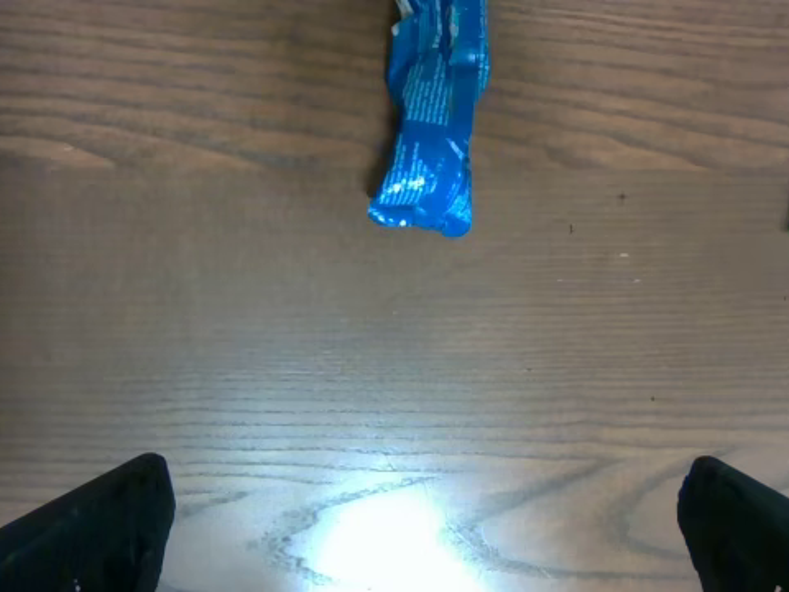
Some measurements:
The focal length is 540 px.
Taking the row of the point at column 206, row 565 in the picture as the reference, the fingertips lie above it.
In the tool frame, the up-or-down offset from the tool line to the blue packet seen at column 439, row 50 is 6.6 cm up.
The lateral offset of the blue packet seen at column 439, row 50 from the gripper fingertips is 0.8 cm right.
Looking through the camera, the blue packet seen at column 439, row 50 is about 28.0 cm away.
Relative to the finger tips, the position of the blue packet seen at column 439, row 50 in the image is higher.
